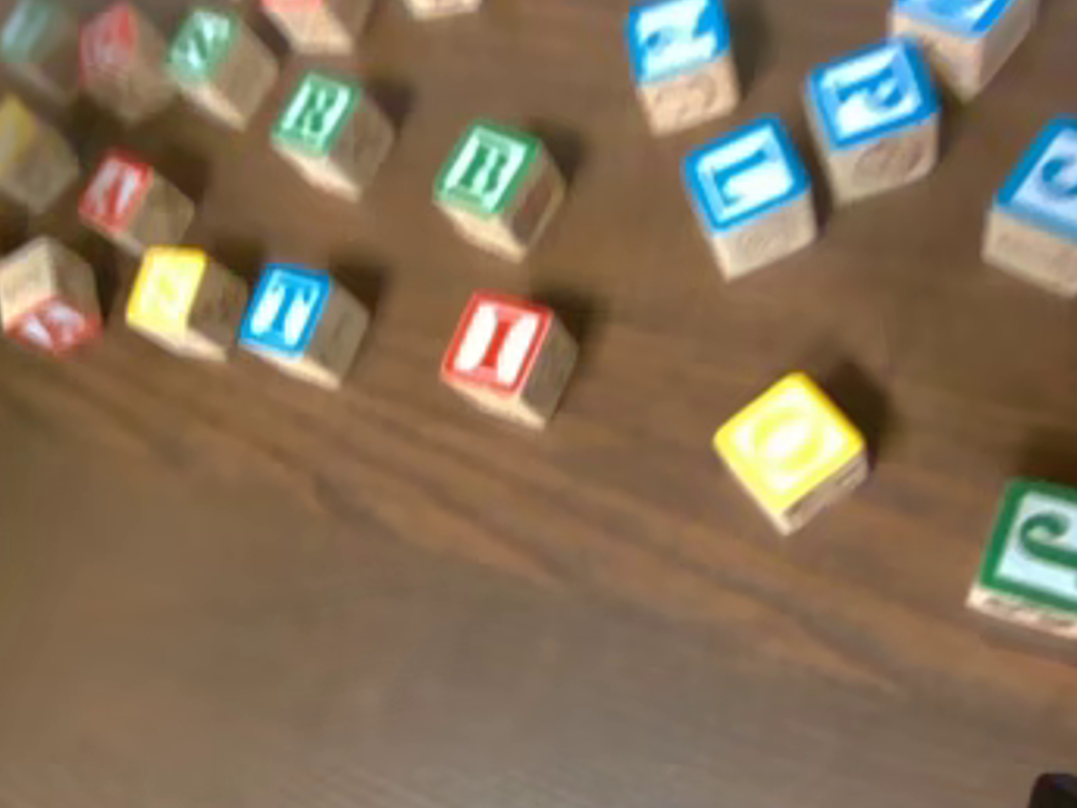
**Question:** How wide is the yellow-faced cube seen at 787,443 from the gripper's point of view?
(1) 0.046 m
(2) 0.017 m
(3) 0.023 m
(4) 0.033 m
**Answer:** 4

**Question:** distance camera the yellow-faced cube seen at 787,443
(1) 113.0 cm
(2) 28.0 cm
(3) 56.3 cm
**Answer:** 2

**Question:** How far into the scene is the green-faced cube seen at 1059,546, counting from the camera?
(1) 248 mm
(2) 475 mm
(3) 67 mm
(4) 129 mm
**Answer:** 1

